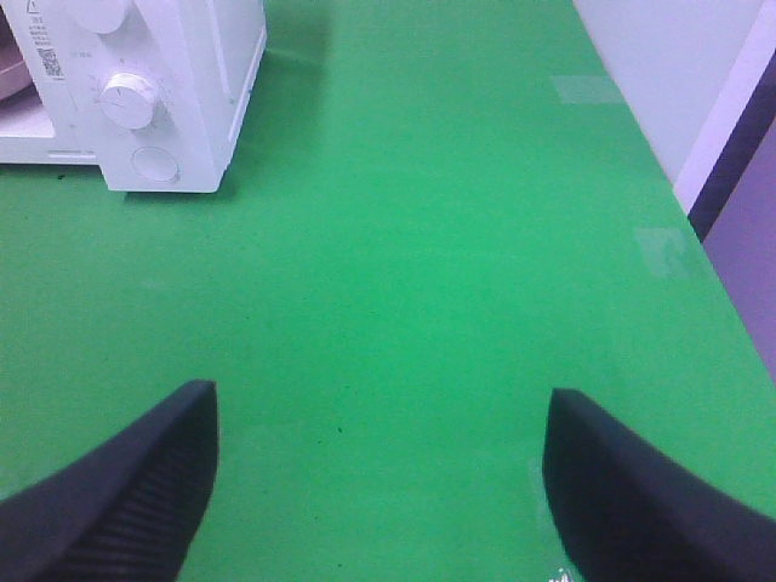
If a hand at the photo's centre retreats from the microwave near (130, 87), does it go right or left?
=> Right.
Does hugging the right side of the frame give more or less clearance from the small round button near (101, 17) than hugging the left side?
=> More.
